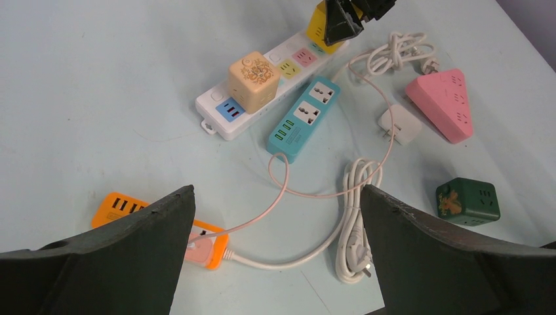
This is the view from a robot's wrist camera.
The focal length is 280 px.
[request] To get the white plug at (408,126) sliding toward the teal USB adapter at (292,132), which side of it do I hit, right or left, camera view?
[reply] right
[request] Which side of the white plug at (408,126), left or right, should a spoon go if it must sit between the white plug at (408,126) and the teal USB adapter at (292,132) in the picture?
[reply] left
